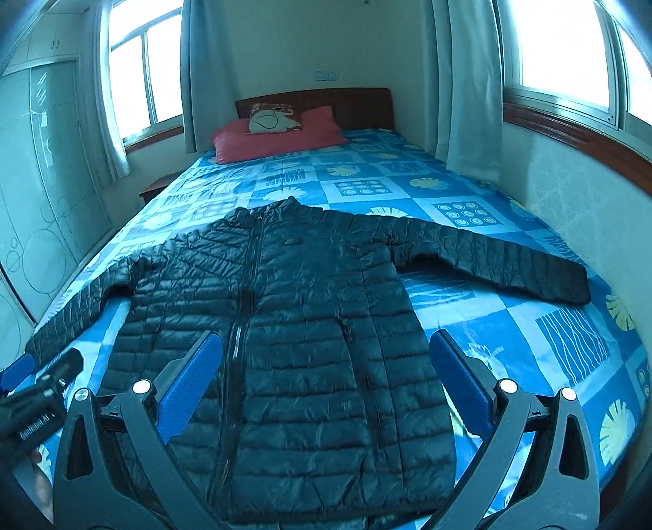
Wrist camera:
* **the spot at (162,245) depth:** 562mm.
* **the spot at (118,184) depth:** 1702mm.
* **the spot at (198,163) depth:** 1433mm.
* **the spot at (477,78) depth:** 503mm.
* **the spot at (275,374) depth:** 289mm.
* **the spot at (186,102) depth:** 1364mm.
